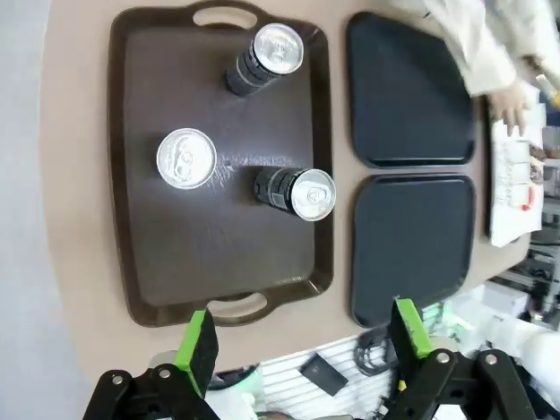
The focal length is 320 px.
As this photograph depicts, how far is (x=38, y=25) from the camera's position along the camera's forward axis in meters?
0.267

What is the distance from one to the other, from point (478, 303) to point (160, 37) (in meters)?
1.104

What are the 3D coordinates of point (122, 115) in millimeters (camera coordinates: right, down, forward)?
(-183, -111, 337)

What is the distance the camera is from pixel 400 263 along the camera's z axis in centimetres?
56.0

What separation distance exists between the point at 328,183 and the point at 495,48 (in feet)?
1.309

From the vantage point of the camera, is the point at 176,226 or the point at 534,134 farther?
the point at 534,134

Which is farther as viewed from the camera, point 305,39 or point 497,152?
point 497,152

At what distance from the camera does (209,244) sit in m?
0.408

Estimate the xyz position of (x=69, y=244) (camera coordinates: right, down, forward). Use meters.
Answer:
(-0.256, 0.040, 0.335)

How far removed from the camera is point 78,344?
354mm

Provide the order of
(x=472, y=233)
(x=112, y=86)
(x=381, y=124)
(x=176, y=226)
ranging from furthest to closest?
(x=472, y=233), (x=381, y=124), (x=176, y=226), (x=112, y=86)

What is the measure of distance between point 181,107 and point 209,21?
0.118 m

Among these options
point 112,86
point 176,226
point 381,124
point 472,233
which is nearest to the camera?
point 112,86

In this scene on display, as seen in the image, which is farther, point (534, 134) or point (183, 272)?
point (534, 134)

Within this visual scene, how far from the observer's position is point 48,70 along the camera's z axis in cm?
28.8

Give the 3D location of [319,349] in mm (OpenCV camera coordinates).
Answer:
(93, 331, 714)

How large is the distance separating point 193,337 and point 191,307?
0.319 meters

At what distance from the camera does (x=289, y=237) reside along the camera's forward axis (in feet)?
1.496

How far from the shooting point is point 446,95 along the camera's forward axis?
552 mm

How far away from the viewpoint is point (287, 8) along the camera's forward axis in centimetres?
39.8

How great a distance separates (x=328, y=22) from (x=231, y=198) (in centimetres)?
29.9

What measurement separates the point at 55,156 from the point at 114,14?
184 millimetres

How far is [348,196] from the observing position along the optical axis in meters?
0.490
